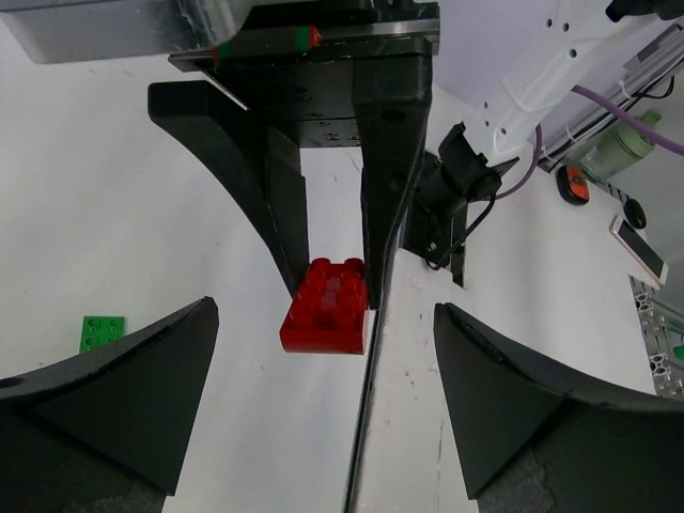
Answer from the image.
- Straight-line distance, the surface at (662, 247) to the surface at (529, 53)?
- approximately 884 mm
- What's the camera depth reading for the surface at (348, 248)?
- approximately 519 mm
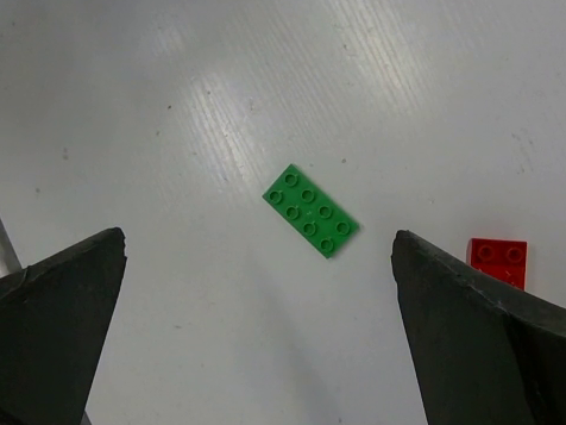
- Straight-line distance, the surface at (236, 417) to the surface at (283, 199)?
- approximately 170 mm
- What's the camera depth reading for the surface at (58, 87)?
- approximately 366 mm
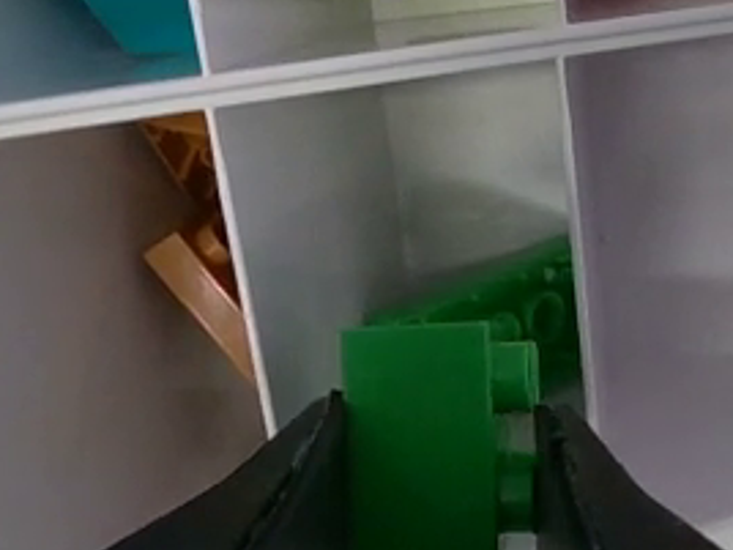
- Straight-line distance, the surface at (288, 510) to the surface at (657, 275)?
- approximately 182 mm
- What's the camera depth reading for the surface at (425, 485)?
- approximately 139 mm
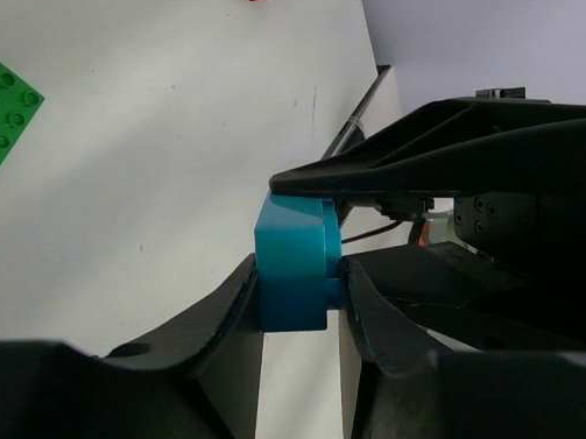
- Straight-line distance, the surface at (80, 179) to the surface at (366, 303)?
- approximately 278 mm
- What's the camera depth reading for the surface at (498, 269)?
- approximately 165 mm
